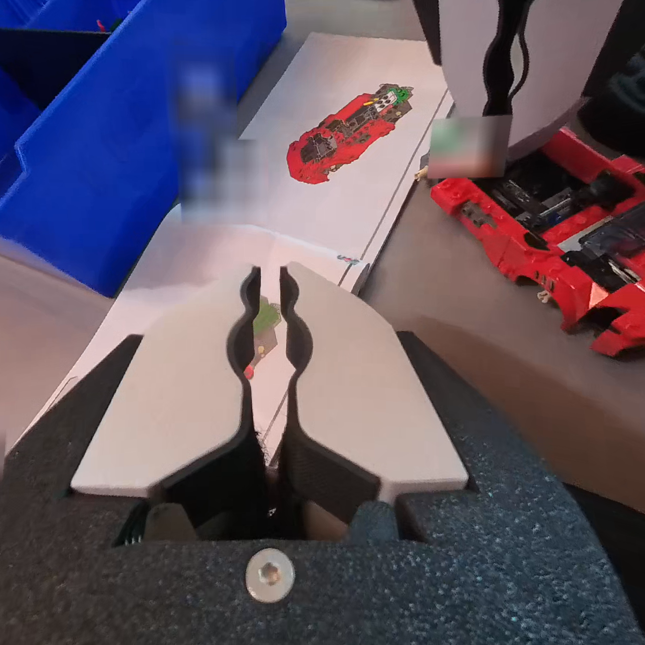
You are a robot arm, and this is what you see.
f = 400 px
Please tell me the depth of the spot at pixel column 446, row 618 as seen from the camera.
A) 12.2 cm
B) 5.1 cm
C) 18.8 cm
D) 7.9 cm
B
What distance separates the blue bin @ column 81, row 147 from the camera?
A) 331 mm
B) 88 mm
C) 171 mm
C
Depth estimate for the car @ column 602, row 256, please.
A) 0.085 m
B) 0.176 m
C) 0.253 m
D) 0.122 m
B
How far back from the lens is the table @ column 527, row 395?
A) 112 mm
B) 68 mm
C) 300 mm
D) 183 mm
D
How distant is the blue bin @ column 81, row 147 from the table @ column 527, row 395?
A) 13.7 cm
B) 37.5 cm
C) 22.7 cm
C
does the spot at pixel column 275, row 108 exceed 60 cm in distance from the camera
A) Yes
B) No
B
